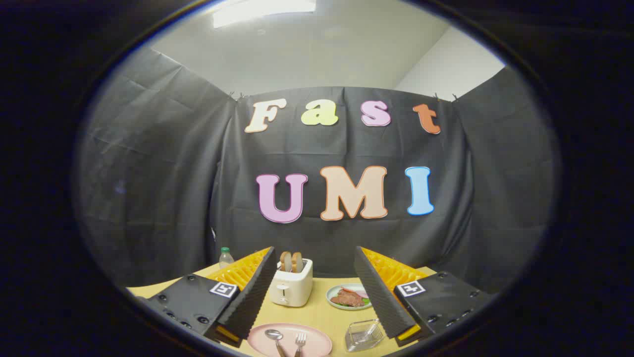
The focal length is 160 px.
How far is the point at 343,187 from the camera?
0.868 m

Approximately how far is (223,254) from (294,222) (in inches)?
17.64

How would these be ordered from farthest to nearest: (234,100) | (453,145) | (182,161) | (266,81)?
(266,81) > (234,100) > (453,145) > (182,161)

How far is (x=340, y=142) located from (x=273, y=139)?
43.0 centimetres

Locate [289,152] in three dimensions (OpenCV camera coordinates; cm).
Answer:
(-19.2, -22.2, 95.4)

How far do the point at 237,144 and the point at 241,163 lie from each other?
19.0cm

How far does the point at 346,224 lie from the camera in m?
0.825

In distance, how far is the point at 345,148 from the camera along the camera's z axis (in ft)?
3.047

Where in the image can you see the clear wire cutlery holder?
(365, 334)

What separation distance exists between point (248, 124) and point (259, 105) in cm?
22.0

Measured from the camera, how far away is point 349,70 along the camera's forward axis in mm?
1405

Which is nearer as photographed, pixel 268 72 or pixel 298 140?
pixel 298 140

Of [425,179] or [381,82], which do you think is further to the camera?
[381,82]

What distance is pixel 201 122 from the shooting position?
87.4cm

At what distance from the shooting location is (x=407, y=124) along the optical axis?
934mm

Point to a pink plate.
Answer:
(317, 342)

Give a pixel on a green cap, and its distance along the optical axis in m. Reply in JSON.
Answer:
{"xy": [225, 250], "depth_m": 0.466}

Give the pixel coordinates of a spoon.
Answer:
(274, 337)

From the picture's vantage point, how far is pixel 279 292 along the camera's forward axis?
39.6cm

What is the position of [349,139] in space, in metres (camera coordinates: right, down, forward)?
(0.178, -0.320, 0.942)

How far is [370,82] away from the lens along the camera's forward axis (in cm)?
141.0

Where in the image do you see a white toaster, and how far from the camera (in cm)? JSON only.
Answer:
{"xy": [292, 287], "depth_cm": 39.6}
